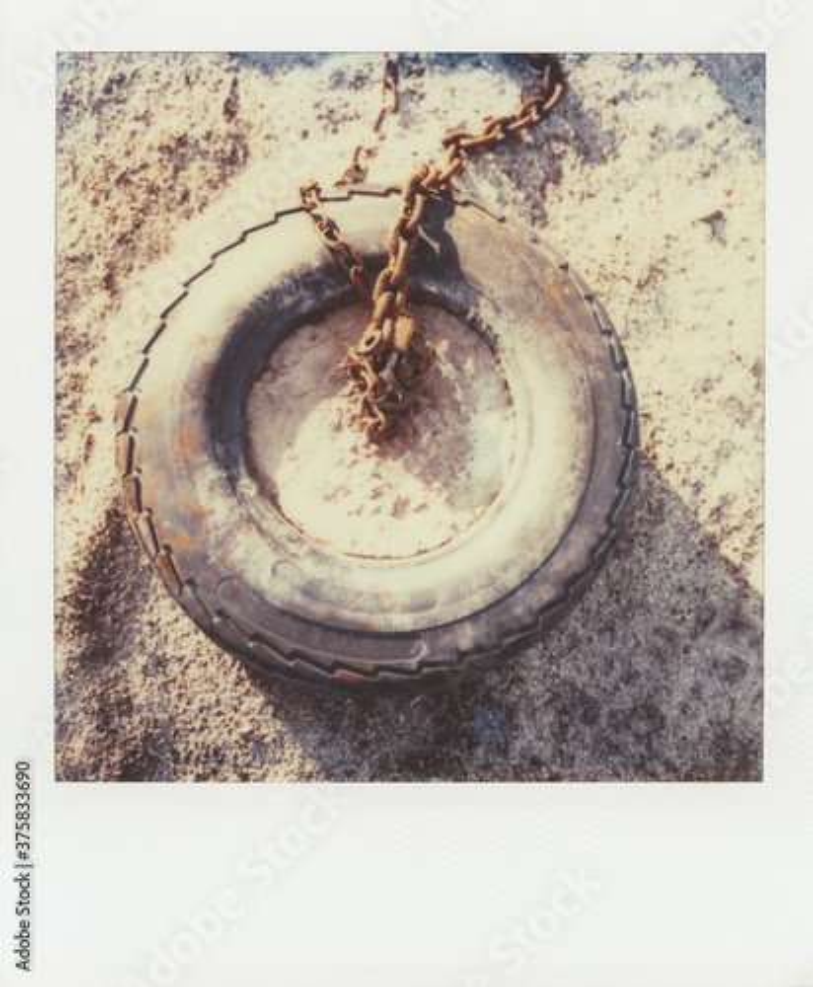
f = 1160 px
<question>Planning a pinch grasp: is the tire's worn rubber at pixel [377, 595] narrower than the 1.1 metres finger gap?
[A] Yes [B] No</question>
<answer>[A]</answer>
